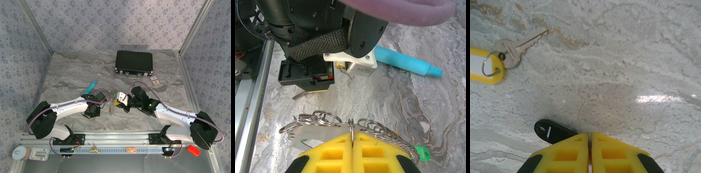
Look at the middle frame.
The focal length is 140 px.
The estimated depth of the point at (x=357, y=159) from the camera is 0.060 m.
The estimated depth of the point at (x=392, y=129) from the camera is 0.252 m.
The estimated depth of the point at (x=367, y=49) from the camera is 0.116 m.
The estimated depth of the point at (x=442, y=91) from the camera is 0.315 m.
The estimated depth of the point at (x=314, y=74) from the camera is 0.168 m.
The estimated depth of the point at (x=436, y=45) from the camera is 0.418 m.
